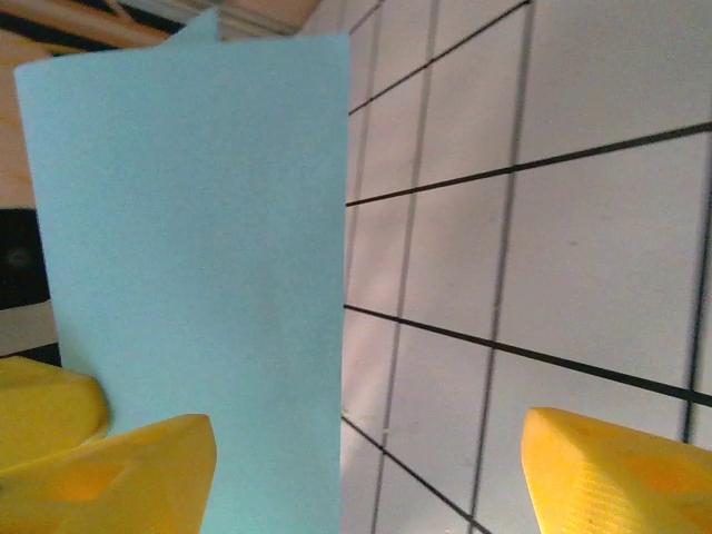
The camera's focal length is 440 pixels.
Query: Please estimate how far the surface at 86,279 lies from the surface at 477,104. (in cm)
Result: roughly 24.9 cm
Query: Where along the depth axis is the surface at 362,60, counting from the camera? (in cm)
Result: I'd say 45.3 cm.
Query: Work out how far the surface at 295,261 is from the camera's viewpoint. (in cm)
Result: 10.9 cm from the camera.
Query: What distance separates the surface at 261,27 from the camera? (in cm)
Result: 71.5 cm.
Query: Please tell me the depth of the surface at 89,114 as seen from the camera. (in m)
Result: I'd say 0.112 m.
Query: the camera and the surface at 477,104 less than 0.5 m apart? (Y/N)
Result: Y
